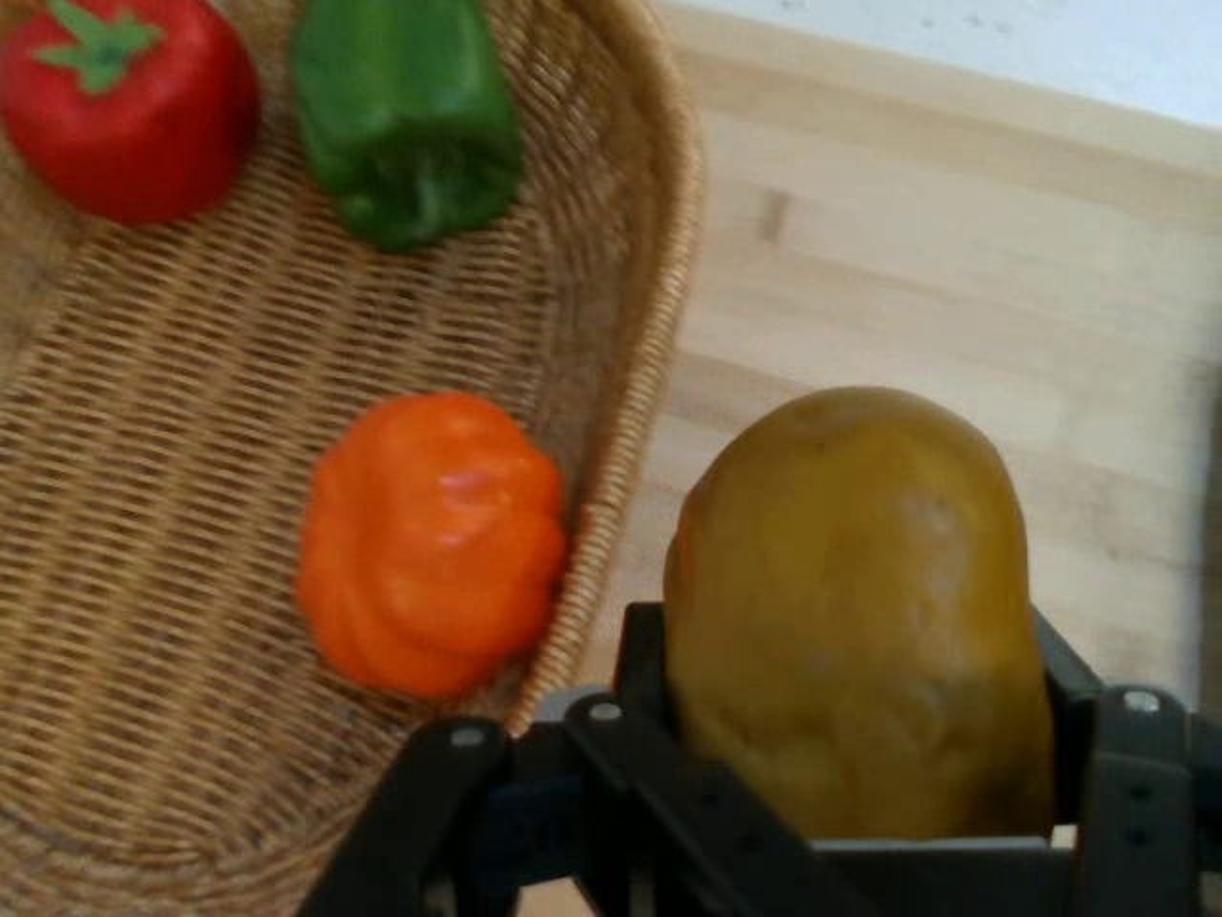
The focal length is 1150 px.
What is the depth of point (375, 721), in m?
0.341
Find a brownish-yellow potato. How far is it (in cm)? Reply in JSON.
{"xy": [862, 612], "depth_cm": 14.1}
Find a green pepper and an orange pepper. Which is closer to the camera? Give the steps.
Green pepper: at (403, 113), depth ≈ 34.0 cm
Orange pepper: at (436, 543), depth ≈ 28.8 cm
Depths: 28.8 < 34.0
Closer: orange pepper
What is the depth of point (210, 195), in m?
0.389
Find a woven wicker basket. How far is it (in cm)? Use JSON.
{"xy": [631, 384], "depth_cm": 30.2}
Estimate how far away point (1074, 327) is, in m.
0.379
